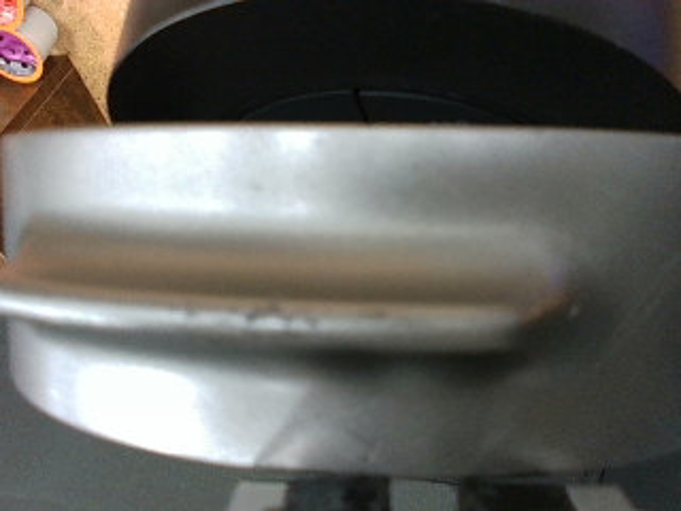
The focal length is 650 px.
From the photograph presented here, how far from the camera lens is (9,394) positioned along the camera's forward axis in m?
0.500

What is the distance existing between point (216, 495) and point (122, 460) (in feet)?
0.244

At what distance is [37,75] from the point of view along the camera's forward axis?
520 millimetres

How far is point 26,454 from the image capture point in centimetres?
45.9

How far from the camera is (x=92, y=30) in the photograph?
0.527 meters

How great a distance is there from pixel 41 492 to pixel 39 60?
0.319 metres

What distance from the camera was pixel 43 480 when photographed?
443 millimetres

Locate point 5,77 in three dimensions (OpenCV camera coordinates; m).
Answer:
(-0.282, -0.144, 0.534)

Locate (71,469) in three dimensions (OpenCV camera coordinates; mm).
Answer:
(-190, 146, 445)

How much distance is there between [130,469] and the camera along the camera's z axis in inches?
17.22

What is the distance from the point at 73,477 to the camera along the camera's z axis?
1.444 feet

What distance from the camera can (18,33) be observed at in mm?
486

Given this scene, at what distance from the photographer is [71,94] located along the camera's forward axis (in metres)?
0.556

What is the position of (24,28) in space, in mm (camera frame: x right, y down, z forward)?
(-247, -170, 494)
